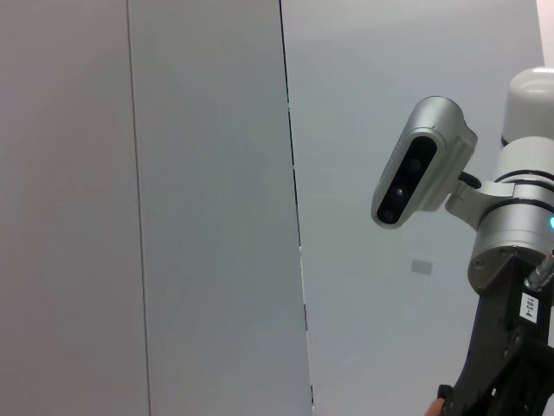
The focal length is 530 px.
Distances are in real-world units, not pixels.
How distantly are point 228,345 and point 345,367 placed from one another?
26.6 centimetres

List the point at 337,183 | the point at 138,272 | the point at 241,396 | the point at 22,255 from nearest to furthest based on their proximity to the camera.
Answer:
1. the point at 22,255
2. the point at 138,272
3. the point at 241,396
4. the point at 337,183

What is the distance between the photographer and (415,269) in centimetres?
84.7

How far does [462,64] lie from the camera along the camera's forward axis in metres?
0.826

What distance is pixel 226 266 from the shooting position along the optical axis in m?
0.731

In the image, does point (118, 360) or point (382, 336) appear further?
point (382, 336)

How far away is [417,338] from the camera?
844mm

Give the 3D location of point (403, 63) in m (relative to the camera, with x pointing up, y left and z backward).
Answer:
(0.239, -0.216, -0.864)

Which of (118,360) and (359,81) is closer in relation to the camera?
(118,360)

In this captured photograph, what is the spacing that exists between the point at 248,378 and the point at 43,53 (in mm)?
498

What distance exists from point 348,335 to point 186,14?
0.564 metres

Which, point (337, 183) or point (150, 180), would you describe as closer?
point (150, 180)

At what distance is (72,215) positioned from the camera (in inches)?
20.07

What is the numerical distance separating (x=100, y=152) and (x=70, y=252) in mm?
111

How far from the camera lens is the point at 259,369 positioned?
78.0 cm

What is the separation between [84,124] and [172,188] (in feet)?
0.469

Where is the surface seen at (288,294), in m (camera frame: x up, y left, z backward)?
(-0.141, -0.029, -0.883)

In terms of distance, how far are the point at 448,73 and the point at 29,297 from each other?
67.9cm

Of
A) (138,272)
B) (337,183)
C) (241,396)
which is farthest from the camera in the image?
(337,183)

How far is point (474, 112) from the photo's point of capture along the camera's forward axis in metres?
0.816

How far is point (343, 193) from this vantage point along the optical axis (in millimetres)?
902

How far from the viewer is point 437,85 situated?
84.0cm

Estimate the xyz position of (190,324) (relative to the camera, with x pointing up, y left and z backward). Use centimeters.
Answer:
(-14.1, 10.0, -65.1)
